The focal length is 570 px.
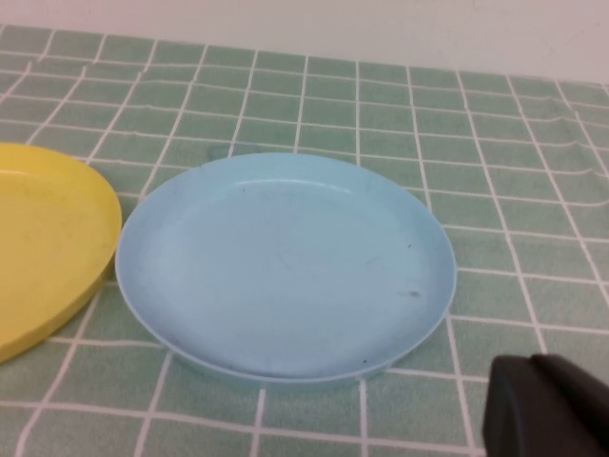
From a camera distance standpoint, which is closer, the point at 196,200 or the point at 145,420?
the point at 145,420

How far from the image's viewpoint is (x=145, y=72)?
526 mm

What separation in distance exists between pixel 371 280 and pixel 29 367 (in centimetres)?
18.6

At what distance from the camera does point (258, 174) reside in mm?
400

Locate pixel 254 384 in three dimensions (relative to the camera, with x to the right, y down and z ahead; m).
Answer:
(-0.020, 0.070, 0.272)

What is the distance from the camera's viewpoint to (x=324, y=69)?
1.868 ft

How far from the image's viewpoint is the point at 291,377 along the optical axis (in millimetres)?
279

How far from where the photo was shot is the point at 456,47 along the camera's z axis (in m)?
0.582

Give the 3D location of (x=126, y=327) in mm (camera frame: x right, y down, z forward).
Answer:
(-89, 48, 300)

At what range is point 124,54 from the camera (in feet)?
1.797

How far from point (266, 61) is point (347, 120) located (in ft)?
0.411

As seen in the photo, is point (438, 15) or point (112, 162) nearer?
point (112, 162)

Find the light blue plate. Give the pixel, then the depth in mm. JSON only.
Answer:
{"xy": [285, 263], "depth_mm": 342}

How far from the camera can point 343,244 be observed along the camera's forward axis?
359mm

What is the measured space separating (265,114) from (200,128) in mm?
59

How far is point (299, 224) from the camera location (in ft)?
1.218

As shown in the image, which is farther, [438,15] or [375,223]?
[438,15]

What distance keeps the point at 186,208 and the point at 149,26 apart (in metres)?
0.292
